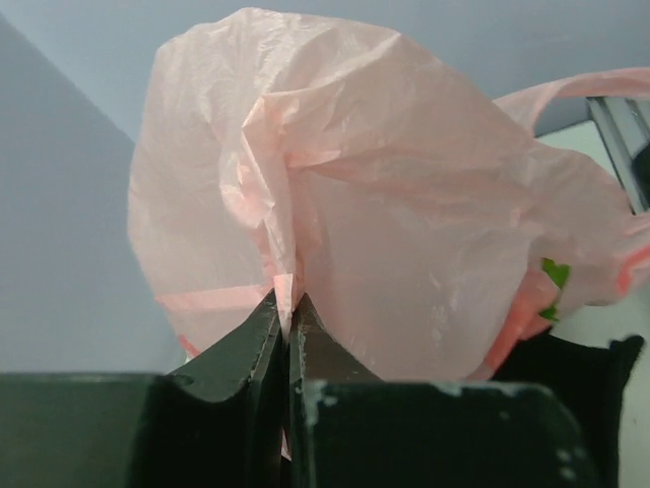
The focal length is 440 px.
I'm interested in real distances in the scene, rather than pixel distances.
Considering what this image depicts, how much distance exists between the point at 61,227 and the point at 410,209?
68.6 cm

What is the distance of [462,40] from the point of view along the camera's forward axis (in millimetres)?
625

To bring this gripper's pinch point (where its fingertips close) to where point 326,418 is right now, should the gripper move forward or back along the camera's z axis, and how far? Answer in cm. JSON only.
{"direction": "back", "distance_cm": 11.7}

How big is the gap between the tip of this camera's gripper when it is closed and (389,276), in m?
0.035

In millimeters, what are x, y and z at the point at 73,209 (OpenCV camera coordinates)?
(-413, -56, 700)

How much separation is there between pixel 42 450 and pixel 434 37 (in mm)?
692

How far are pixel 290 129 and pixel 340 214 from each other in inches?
1.20

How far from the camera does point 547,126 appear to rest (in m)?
0.693

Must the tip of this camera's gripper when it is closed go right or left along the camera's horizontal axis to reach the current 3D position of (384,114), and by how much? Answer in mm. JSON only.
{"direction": "right", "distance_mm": 32}

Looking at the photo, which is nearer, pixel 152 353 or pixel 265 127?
pixel 265 127

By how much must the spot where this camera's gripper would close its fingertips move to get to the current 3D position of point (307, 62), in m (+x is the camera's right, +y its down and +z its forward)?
(0.006, -0.082, 0.006)

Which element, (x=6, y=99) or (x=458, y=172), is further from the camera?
(x=6, y=99)

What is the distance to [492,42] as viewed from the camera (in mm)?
623

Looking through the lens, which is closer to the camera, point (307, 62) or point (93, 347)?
point (307, 62)

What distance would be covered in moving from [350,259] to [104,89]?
30.86 inches

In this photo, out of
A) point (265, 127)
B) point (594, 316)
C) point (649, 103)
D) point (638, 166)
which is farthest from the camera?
point (649, 103)

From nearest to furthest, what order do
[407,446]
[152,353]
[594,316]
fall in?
[407,446], [594,316], [152,353]

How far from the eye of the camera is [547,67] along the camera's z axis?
641 mm

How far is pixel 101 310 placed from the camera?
2.309 ft

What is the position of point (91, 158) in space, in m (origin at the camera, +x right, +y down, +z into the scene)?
(-0.410, -0.151, 0.752)

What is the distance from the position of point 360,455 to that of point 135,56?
0.805m

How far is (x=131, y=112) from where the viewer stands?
2.581ft

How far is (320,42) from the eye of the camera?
15.7 centimetres

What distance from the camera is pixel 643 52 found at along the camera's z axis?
609 mm

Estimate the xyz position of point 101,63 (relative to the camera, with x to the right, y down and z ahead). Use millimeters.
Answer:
(-376, -302, 718)

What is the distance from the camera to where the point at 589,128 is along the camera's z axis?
63.6 centimetres

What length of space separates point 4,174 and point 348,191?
678 mm
